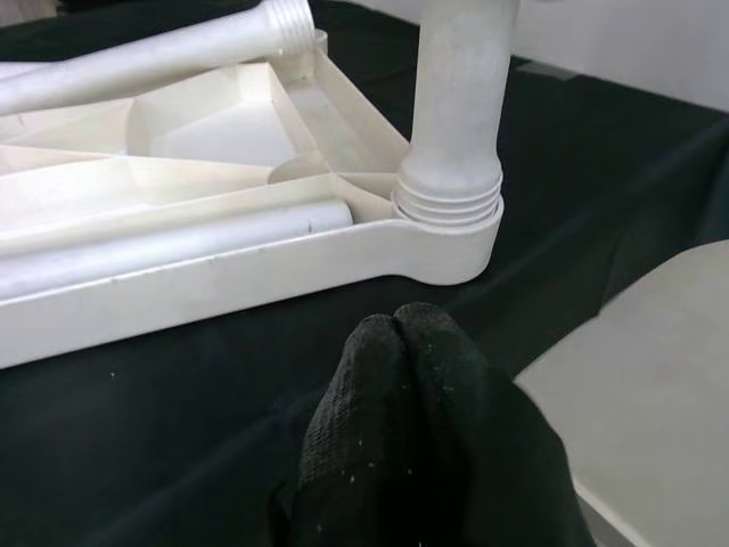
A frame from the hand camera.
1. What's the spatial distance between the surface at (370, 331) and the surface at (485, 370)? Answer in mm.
Around 22 mm.
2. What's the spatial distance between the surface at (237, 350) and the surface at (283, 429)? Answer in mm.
Around 49 mm.
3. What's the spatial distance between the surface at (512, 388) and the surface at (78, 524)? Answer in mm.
Around 194 mm.
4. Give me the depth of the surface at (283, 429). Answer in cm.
Roughly 21 cm.
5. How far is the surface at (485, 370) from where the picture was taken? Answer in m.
Somewhere near 0.07 m.
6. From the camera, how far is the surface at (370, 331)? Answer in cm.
About 8 cm from the camera.
